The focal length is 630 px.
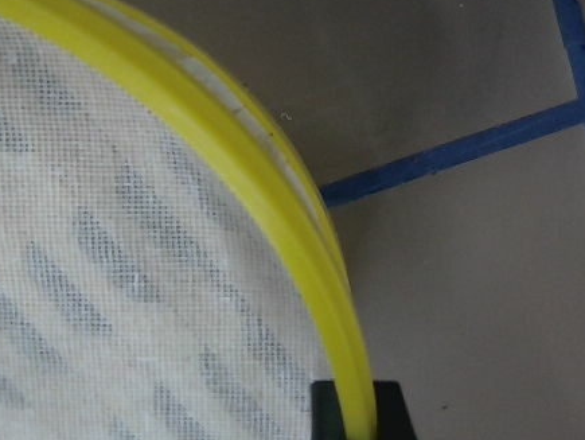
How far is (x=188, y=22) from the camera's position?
23.7 cm

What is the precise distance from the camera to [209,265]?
0.164 metres

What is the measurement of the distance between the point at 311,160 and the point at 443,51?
67 mm

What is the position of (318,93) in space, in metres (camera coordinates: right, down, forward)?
(0.010, -0.050, 0.244)

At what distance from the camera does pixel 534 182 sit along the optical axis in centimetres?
25.4

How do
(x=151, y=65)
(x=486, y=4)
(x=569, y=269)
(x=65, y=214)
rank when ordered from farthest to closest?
(x=569, y=269) → (x=486, y=4) → (x=65, y=214) → (x=151, y=65)

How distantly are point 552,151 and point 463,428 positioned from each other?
0.423 ft

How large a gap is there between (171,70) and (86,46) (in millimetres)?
16

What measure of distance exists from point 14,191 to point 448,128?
0.162 meters

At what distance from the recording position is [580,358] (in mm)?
275

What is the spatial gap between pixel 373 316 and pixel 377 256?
27 millimetres

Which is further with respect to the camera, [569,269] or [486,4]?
[569,269]

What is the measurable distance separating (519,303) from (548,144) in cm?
6.9

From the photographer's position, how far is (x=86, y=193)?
162 millimetres

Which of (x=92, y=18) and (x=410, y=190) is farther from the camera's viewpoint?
(x=410, y=190)

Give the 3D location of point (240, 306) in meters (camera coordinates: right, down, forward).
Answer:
(-0.014, 0.022, 0.165)

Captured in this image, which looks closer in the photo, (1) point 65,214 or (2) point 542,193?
(1) point 65,214

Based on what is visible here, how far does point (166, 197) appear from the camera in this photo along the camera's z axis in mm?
160

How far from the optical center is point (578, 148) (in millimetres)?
250

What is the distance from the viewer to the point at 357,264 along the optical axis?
262mm

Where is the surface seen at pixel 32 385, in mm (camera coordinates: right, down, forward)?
(-73, 47, 180)

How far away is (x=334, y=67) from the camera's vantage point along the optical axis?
0.793ft

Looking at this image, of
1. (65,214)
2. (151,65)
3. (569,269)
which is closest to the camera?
(151,65)
